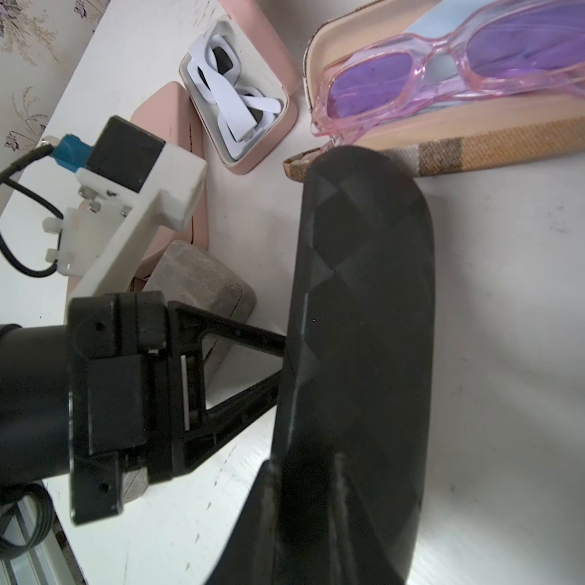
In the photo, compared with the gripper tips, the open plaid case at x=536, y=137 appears higher.
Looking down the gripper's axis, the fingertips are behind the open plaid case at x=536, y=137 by 8 cm.
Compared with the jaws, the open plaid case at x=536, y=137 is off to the right.
